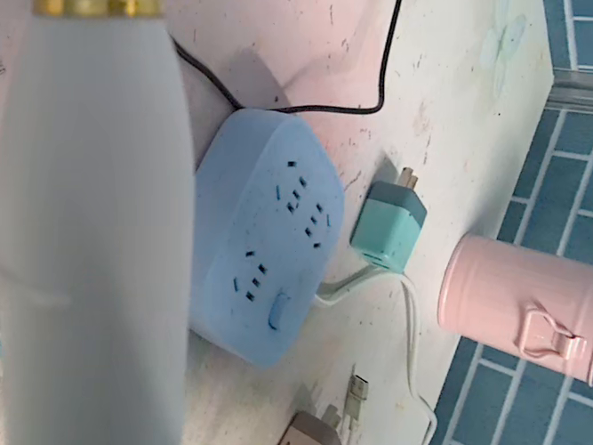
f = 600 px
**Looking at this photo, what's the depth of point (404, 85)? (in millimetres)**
The z-distance from the camera to point (404, 85) is 440 millimetres.

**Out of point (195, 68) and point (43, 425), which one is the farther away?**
Checking point (195, 68) against point (43, 425), the farther from the camera turns out to be point (195, 68).

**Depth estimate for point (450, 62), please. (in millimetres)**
From the lens, point (450, 62) is about 503 millimetres away.

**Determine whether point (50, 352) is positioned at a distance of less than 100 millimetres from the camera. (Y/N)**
Y

